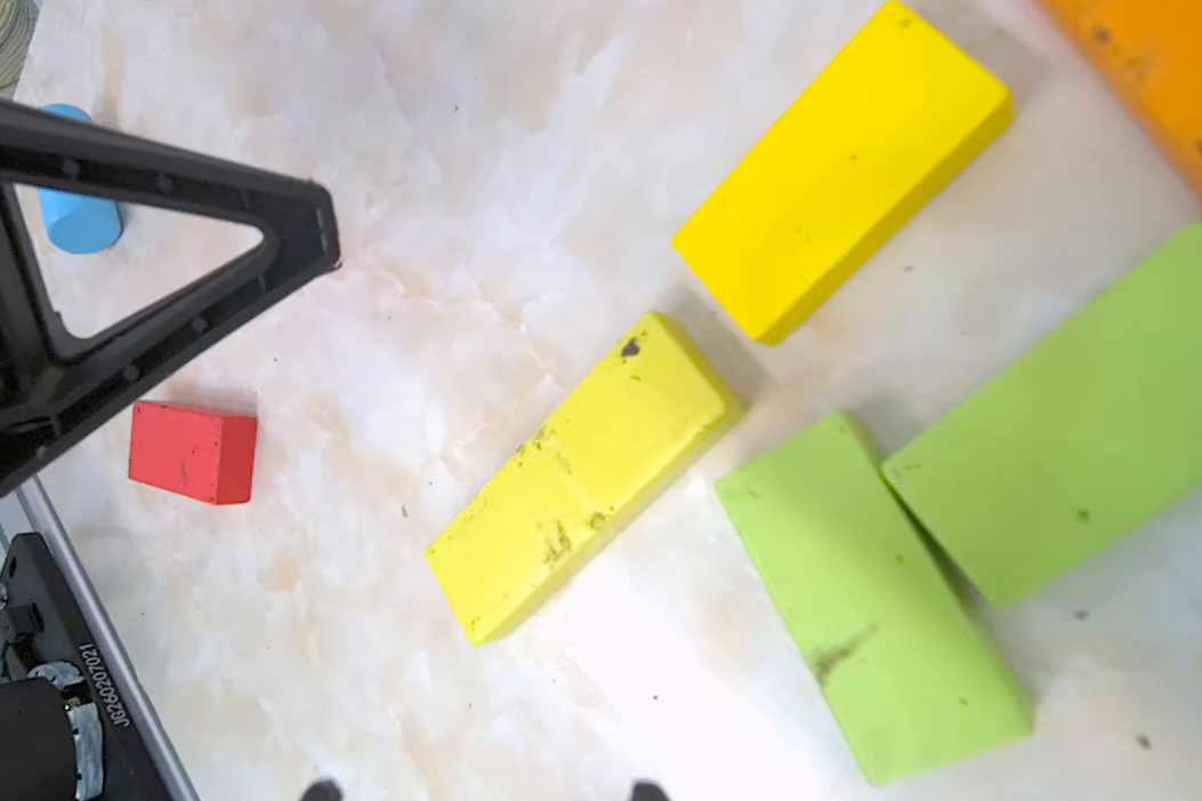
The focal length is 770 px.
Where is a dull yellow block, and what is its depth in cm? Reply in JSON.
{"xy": [653, 404], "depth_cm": 17.2}
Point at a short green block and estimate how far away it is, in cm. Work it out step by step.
Position in the image: (927, 698)
Opposite edges: (800, 650), (940, 567)
Size in the image = sqrt((940 - 800)**2 + (650 - 567)**2) = 163 px
Actual size ~ 2.9 cm
Distance from the camera = focal length * actual size / size in the image = 770 * 2.9 / 163 = 13.7 cm
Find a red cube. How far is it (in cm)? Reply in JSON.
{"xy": [190, 446], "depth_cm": 28.0}
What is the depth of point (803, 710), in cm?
16.4
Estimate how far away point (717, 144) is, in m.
0.182
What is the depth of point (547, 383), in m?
0.206
